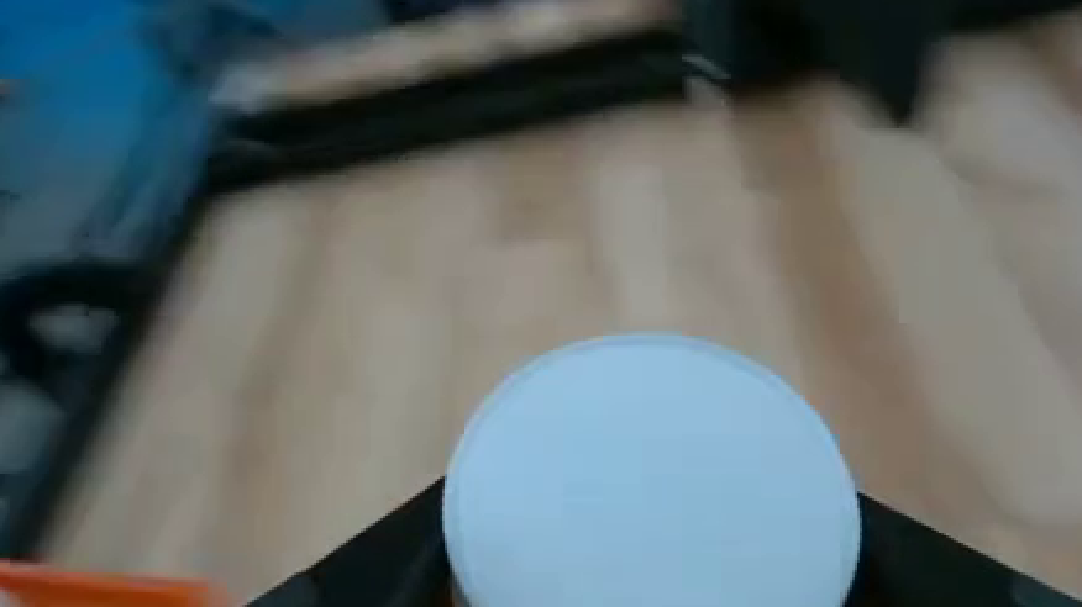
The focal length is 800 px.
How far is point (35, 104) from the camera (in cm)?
302.2
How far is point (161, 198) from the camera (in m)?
0.475
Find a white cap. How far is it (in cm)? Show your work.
Location: (653, 509)
Opposite edges: (445, 525), (858, 525)
Apparent size = 858 - 445 = 413 px
Actual size ≈ 4.3 cm
Depth = focal length · actual size / apparent size = 800 · 4.3 / 413 = 8.3 cm
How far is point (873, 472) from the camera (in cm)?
26.3
